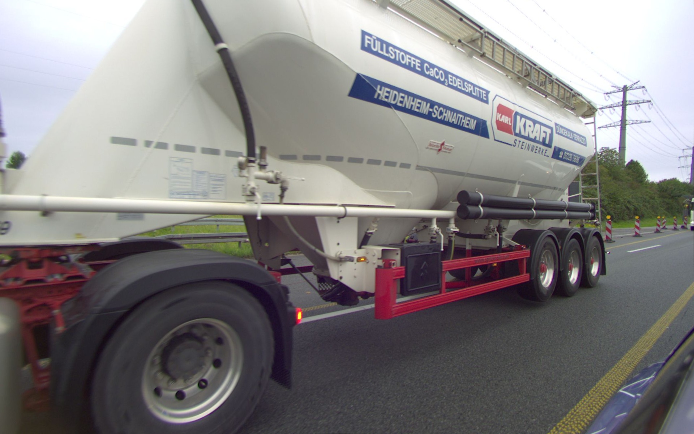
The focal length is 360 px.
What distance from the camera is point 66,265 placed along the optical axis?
2498 mm

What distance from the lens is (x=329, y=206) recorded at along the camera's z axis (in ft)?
10.5

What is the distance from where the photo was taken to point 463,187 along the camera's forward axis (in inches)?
182

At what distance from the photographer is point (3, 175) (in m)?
2.39

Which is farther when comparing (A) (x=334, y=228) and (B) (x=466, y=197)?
(B) (x=466, y=197)

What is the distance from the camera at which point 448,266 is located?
7.53m

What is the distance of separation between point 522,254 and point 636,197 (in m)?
80.3

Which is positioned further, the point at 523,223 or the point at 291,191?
the point at 523,223

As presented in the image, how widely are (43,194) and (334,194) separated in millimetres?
2217

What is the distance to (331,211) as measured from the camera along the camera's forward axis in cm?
318

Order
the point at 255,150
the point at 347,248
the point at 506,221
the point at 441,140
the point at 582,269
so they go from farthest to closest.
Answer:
1. the point at 582,269
2. the point at 506,221
3. the point at 441,140
4. the point at 347,248
5. the point at 255,150

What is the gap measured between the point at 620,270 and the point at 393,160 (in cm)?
934

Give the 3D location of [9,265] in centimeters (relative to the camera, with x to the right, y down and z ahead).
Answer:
(-275, 42, 296)

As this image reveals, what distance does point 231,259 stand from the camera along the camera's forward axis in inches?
157

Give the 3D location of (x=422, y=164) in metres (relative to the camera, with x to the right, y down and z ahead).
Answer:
(0.85, -0.50, 3.79)

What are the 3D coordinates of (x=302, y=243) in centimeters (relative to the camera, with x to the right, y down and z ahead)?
(-53, 39, 478)

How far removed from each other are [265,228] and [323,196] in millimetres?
1570

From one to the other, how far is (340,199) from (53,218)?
7.26 ft

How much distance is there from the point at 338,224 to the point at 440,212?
1355mm

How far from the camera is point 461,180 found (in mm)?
4477

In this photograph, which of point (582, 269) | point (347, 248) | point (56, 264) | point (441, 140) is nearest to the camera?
point (56, 264)

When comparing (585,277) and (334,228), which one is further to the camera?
(585,277)

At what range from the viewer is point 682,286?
7512 mm
